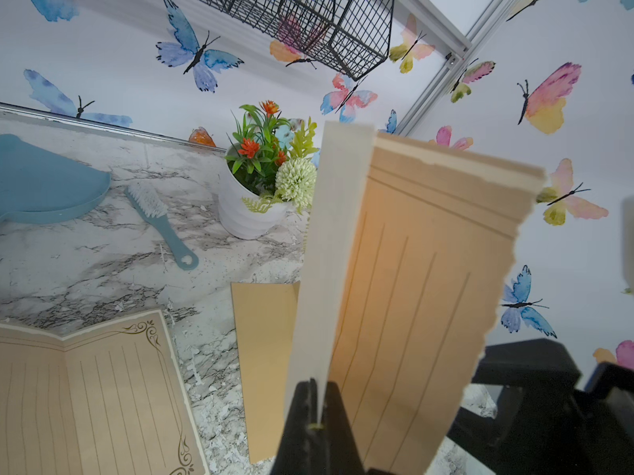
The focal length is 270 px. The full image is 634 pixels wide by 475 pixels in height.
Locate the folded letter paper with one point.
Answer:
(421, 288)

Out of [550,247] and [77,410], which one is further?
[550,247]

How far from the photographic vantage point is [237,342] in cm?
37.0

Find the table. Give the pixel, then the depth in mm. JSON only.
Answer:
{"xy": [92, 263], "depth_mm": 331}

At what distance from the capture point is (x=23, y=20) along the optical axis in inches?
13.80

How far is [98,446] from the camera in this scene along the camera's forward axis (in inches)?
9.66

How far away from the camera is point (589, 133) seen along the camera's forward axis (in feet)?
1.710

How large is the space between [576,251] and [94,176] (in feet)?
2.838

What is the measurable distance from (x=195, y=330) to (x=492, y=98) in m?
0.774

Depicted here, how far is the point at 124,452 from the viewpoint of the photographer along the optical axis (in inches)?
9.92

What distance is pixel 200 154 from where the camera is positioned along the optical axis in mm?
550

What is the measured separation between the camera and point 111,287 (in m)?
0.327

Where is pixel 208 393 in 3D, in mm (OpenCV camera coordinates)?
(-133, 178, 318)

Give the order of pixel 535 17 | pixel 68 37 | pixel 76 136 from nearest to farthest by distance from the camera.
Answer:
pixel 68 37
pixel 76 136
pixel 535 17

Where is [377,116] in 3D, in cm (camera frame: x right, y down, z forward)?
(16.4, -31.0, 74.2)

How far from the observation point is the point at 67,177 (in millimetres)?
370

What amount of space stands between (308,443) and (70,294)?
0.368 metres

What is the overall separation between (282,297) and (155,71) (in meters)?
0.422

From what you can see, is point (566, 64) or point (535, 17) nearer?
point (566, 64)
